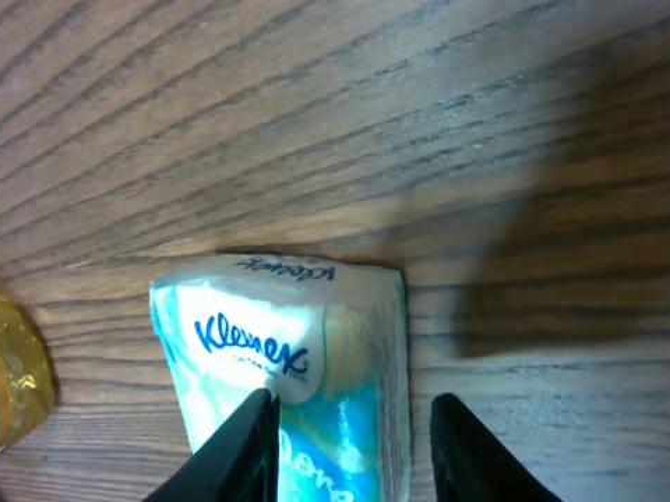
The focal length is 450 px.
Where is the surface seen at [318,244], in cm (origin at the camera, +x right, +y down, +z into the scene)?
(-0.4, -0.2, 10.9)

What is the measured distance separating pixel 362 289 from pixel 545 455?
6.2 cm

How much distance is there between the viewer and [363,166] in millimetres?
98

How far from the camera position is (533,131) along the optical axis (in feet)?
0.268

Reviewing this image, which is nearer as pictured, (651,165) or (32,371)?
(651,165)

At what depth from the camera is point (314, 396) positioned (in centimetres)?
9.2

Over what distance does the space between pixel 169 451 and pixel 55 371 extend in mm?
53

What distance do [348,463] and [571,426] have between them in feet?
0.171

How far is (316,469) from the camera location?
97 mm

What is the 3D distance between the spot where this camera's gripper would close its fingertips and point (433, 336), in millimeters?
25

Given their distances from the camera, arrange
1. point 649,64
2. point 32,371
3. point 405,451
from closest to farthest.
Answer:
point 649,64
point 405,451
point 32,371

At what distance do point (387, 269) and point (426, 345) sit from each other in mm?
21

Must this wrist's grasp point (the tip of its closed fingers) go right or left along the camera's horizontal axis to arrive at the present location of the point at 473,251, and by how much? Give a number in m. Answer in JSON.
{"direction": "right", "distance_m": 0.023}

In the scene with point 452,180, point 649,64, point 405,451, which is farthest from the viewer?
point 405,451

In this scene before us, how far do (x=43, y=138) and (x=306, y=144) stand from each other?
82 millimetres

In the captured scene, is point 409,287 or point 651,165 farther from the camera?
point 409,287

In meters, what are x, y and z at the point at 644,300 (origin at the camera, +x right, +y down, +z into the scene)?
(0.061, 0.010, 0.084)

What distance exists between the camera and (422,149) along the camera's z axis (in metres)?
0.091

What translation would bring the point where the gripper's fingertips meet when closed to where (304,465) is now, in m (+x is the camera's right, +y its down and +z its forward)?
(-0.013, 0.012, 0.003)

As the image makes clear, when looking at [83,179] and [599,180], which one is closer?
[599,180]

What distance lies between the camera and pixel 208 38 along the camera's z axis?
0.332ft

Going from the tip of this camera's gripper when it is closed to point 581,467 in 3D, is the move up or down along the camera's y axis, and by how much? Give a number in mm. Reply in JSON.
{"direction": "down", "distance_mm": 17}

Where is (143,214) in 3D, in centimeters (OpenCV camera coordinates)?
(-5.3, -1.0, 12.8)

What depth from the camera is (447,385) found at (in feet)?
0.359

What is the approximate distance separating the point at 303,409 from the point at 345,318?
0.022m

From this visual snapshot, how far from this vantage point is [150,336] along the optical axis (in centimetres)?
14.6

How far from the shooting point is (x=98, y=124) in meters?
0.123
